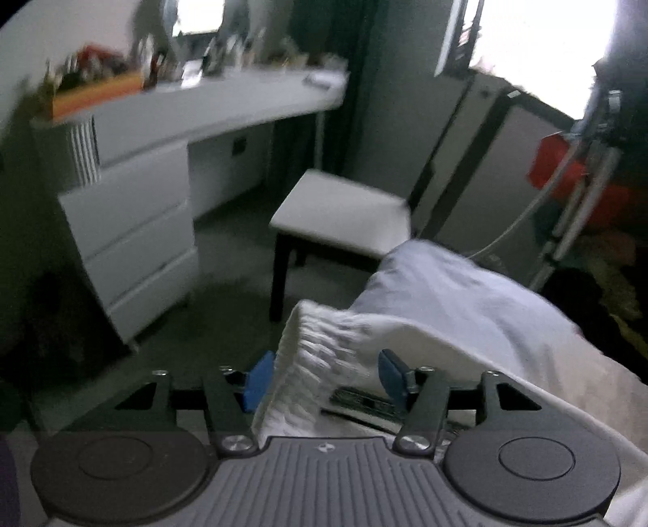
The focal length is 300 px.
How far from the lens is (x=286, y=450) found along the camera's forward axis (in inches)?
2.23

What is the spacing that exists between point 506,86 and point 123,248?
102.3 cm

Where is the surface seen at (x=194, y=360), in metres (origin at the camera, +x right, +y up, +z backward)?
(-0.464, -0.270, -0.949)

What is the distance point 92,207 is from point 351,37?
1350 mm

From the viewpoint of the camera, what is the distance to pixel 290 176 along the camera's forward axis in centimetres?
161.3

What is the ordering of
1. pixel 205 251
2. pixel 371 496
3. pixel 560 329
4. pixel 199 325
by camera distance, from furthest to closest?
pixel 205 251 → pixel 199 325 → pixel 560 329 → pixel 371 496

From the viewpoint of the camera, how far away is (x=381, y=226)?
89.2cm

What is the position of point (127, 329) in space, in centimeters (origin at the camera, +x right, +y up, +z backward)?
(-63.8, -15.1, -79.7)

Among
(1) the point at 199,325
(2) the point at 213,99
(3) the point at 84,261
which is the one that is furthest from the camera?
(1) the point at 199,325

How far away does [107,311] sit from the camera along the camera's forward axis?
2.277 ft

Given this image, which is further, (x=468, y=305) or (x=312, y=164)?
(x=312, y=164)

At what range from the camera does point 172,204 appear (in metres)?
0.77

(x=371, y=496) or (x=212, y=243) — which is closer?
(x=371, y=496)

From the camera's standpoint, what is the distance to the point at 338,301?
126.7 cm

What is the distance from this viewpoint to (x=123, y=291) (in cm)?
73.1

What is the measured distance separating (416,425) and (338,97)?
4.883ft

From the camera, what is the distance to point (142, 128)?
0.56 m

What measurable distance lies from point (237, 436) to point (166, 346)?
42.41 inches

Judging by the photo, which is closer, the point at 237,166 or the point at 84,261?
the point at 84,261

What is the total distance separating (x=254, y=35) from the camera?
0.94m

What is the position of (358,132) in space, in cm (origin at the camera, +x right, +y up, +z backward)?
(15.5, 78.1, -143.9)

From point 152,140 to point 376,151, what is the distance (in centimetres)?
118.0

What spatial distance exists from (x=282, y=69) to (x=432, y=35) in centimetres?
74.6
